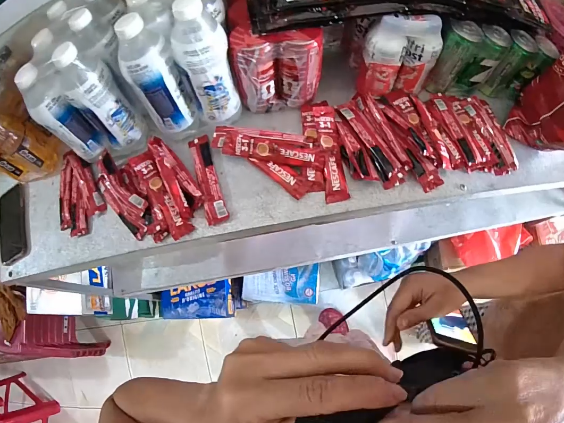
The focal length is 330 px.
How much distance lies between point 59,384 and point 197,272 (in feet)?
4.50

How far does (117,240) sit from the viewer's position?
44.0 cm

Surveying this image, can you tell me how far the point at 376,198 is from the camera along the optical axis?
439 mm

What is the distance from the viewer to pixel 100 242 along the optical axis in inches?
17.25

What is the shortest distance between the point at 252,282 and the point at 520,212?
958 millimetres

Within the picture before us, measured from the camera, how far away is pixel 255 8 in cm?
35.8

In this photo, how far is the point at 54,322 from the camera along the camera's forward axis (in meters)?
0.95

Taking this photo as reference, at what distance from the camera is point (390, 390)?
4.79 inches

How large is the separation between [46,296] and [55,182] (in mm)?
444

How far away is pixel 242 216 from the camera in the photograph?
0.44 m

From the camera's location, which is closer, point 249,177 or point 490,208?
point 249,177

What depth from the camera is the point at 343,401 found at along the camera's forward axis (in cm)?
11.7

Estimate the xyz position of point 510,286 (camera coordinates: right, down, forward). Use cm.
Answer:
(32.0, 9.7, 36.9)

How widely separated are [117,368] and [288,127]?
1466mm

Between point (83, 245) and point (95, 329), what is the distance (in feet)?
3.87

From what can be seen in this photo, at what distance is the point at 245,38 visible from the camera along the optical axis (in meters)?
0.36

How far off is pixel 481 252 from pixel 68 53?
116.8 cm

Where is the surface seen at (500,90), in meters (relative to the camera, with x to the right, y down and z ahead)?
(0.386, -0.236, 0.468)

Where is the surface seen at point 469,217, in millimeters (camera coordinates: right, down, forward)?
(545, 5, 845)
